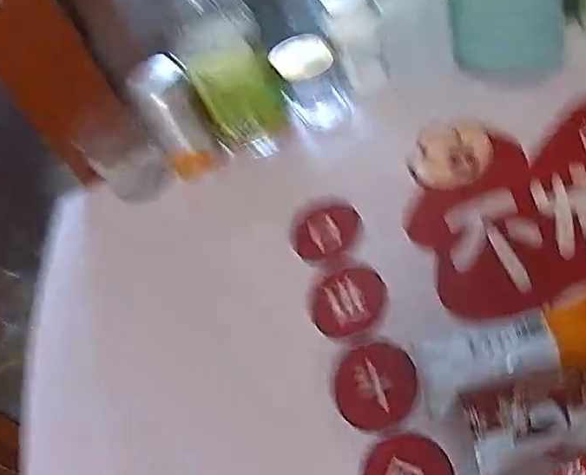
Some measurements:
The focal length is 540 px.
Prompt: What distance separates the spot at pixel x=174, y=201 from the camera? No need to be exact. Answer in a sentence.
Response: It's 501 mm away.

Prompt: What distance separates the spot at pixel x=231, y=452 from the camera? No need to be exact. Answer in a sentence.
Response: It's 330 mm away.

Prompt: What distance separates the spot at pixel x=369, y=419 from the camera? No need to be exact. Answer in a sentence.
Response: It's 311 mm away.

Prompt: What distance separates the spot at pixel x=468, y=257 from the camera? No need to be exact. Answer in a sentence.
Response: It's 358 mm away.

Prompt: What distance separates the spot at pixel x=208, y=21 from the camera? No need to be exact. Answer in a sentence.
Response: It's 426 mm away.

